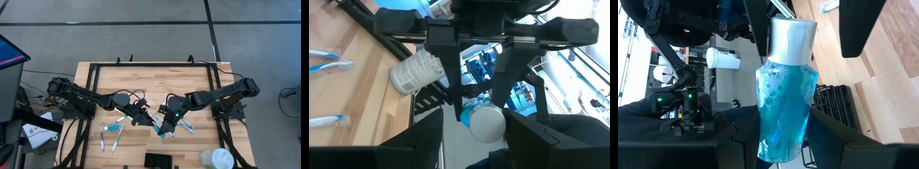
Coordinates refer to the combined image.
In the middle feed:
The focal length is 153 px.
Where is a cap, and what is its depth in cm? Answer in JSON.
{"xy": [487, 124], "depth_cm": 9.5}
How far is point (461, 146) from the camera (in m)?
2.614
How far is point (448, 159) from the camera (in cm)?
209.7
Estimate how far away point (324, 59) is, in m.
0.310
